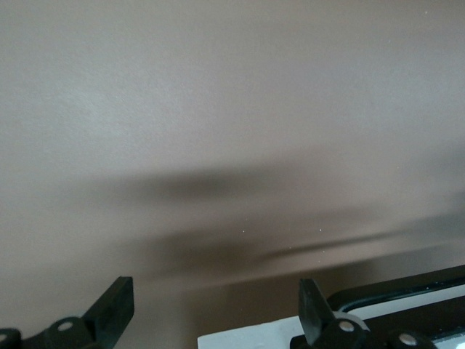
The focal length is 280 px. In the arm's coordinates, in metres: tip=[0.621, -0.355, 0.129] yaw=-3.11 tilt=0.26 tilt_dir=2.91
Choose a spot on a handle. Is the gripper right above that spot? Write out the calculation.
Handle: pixel (406, 294)
Spot straight below the gripper: (191, 217)
Gap right in the picture ≈ 0.133 m
Gap up in the picture ≈ -0.028 m
Picture right, in the arm's axes = (cos(yaw), sin(yaw)) = (cos(-3.11), sin(-3.11)) = (-1.000, -0.032)
Picture up, in the arm's axes = (-sin(yaw), cos(yaw)) = (0.032, -1.000)
Move = gap right * picture right + gap up * picture up = 0.133 * (-1.000, -0.032) + (-0.028) * (0.032, -1.000) = (-0.134, 0.024) m
Target = tip + move = (0.621, -0.355) + (-0.134, 0.024) = (0.487, -0.331) m
Distance to move = sqrt((-0.134)^2 + 0.024^2) = 0.136 m
Lined up (within 0.02 m)? 0.136 >= 0.02, so no
